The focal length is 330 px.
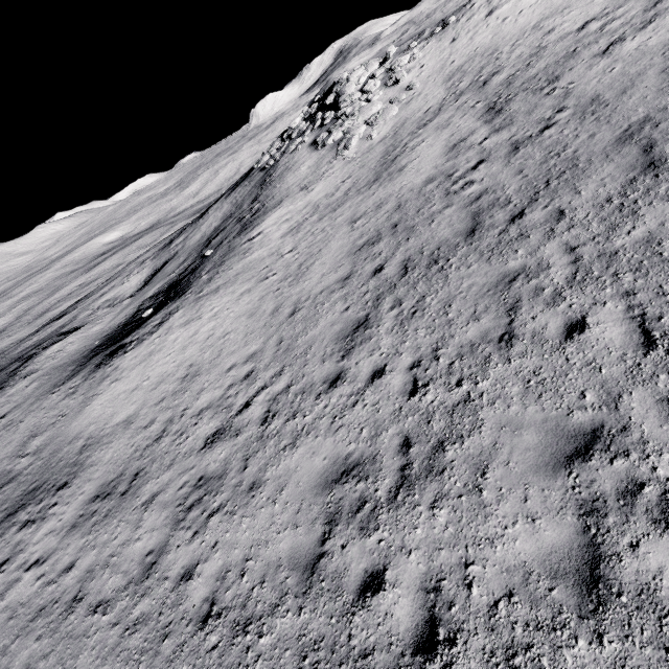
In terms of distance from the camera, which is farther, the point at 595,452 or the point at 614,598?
the point at 595,452

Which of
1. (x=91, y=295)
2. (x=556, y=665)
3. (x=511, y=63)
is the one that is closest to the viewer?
(x=556, y=665)

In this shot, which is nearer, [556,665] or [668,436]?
[556,665]

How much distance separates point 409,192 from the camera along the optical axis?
43.0 feet

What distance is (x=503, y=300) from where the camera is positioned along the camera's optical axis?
7.68 metres

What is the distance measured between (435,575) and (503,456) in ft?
7.02

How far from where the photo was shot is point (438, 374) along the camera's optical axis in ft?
23.9

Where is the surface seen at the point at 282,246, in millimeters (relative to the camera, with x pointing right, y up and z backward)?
(-2482, 4237, -16047)

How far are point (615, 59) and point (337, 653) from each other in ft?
59.8

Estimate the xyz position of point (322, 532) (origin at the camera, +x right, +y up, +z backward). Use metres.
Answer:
(-0.22, -3.68, -6.22)

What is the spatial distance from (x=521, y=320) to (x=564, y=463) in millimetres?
3070

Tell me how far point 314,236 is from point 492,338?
9962mm

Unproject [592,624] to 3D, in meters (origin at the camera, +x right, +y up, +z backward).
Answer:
(3.07, -3.46, -3.98)

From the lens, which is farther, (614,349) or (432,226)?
(432,226)

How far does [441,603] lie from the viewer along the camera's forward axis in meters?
4.74

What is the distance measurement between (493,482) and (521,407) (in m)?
1.46

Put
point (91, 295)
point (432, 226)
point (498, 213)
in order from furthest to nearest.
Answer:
point (91, 295), point (432, 226), point (498, 213)

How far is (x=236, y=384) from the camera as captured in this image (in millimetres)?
10680

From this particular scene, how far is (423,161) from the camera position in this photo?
45.8ft

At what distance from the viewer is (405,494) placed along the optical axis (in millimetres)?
5973

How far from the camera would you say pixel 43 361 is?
22.4 meters

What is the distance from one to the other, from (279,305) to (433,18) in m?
37.4

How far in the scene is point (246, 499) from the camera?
297 inches
